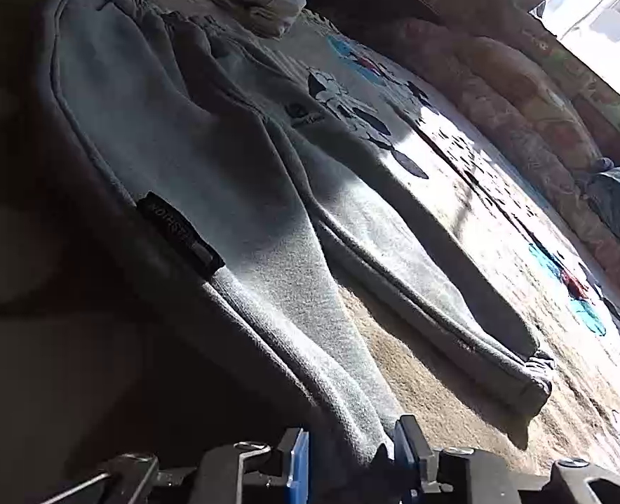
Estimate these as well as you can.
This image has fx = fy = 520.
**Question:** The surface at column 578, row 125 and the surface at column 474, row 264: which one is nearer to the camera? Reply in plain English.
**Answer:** For the surface at column 578, row 125 versus the surface at column 474, row 264, closer to the camera is the surface at column 474, row 264.

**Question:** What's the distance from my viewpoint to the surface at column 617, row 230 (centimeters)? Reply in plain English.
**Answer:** Measured from the camera, the surface at column 617, row 230 is 120 cm away.

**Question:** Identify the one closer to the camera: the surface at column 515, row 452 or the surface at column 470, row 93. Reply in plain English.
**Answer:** Comparing how far the surface at column 515, row 452 and the surface at column 470, row 93 are from the camera, the nearer is the surface at column 515, row 452.

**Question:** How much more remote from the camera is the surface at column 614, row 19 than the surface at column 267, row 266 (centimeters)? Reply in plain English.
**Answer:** The offset in depth of the surface at column 614, row 19 relative to the surface at column 267, row 266 is 136 cm.

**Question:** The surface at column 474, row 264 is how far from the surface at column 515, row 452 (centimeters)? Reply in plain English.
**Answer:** The surface at column 474, row 264 lies at a distance from the surface at column 515, row 452 of about 18 cm.

